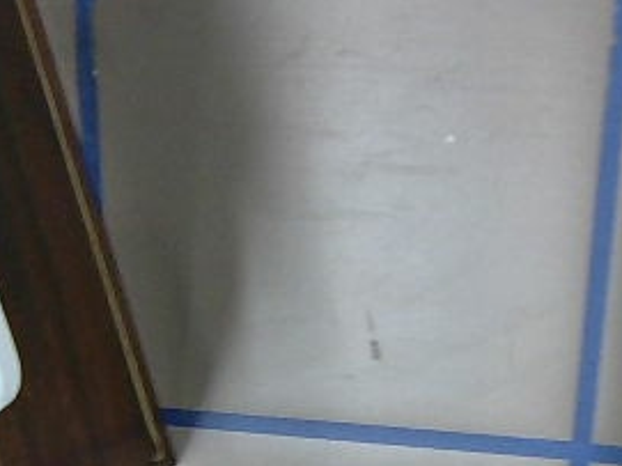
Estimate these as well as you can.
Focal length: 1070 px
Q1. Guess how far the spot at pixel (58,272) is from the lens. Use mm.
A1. 506 mm

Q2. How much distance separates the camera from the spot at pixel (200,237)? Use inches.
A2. 20.8 in

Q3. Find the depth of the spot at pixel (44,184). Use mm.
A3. 508 mm

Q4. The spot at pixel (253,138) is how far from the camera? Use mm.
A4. 514 mm

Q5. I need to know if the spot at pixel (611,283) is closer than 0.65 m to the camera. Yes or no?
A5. Yes

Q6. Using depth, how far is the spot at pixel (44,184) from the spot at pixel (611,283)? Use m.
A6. 0.266 m

